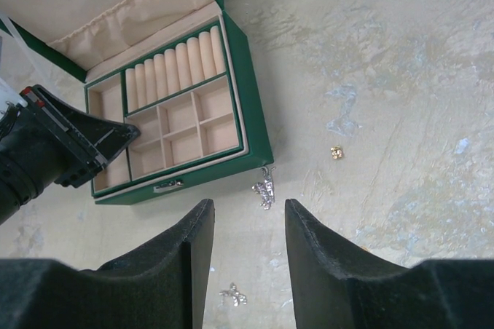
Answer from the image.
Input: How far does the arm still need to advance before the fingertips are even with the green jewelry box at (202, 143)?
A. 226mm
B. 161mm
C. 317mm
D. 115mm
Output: B
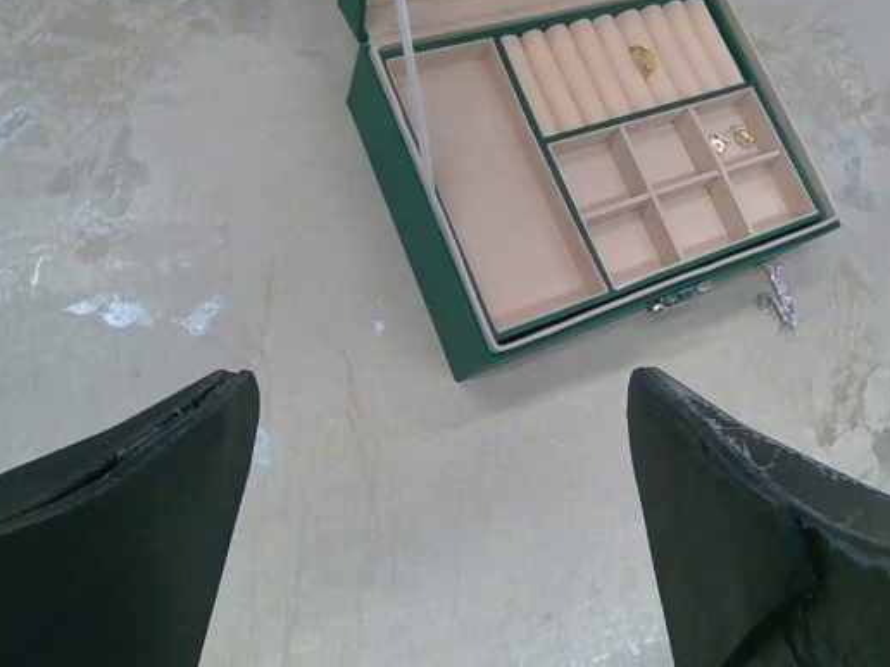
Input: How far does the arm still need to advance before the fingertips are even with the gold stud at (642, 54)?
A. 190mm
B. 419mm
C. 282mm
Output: C
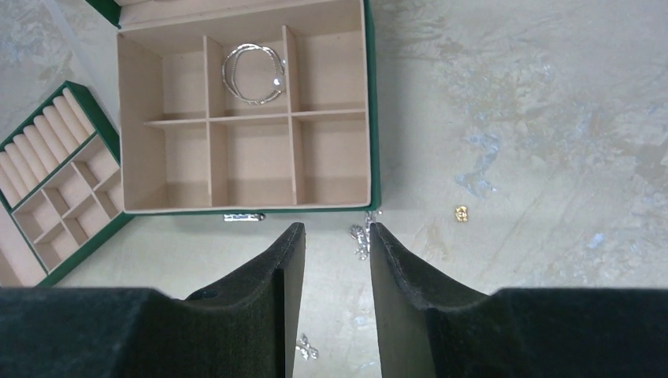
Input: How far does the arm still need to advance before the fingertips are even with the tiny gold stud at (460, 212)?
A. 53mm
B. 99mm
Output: B
